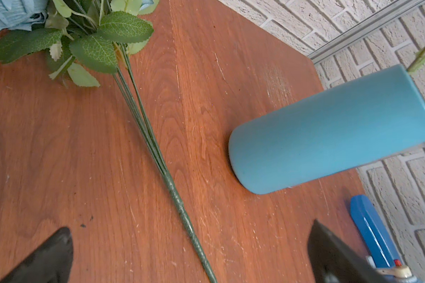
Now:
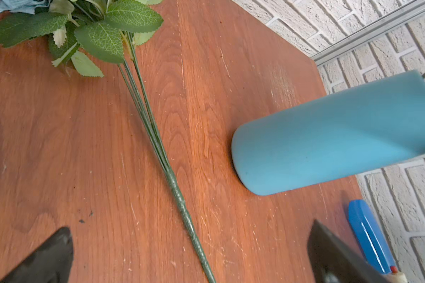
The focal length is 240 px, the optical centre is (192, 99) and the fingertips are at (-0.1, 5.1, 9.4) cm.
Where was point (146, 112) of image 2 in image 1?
[142, 119]
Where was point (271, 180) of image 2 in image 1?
[268, 179]
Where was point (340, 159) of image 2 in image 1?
[334, 155]
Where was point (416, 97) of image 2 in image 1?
[402, 91]
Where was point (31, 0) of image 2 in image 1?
[28, 18]
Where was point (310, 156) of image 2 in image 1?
[304, 153]
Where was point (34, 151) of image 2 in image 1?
[35, 161]
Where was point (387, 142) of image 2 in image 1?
[378, 136]
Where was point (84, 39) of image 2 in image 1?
[79, 52]
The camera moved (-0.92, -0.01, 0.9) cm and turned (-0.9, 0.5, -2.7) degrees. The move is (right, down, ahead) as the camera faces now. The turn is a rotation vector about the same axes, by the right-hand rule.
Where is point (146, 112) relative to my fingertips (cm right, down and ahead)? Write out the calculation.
Same point in image 1: (142, 119)
Lens distortion: small
With the camera's turn undone = (142, 119) rotated by (0.9, -0.5, 2.7) degrees = (139, 113)
Shift in x = 139 - 146 = -7 px, too small to triangulate
Depth by eye ≈ 26.4 cm
Right of the camera = (x - centre x) * depth / focal length = (146 - 192) * 26.4 / 240 = -5.1 cm
Down from the camera = (y - centre y) * depth / focal length = (112 - 99) * 26.4 / 240 = 1.4 cm
From the fingertips = (right, down, depth) - fingertips = (-5.1, 1.4, 26.4) - (-0.1, 5.1, 9.4) = (-5.0, -3.7, 17.0) cm
If I closed now, would that point be between the fingertips? no
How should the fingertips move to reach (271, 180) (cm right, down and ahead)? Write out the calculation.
Same point in image 1: (268, 179)
Lens distortion: small
With the camera's turn undone = (268, 179) rotated by (0.9, -0.5, 2.7) degrees = (262, 178)
Shift in x = 262 - 271 = -9 px, too small to triangulate
Depth by eye ≈ 30.3 cm
Right of the camera ≈ 10.0 cm
Down from the camera ≈ 9.6 cm
From the fingertips = (right, down, depth) - fingertips = (10.0, 9.6, 30.3) - (-0.1, 5.1, 9.4) = (10.1, 4.5, 20.9) cm
If I closed now, would that point be between the fingertips? no
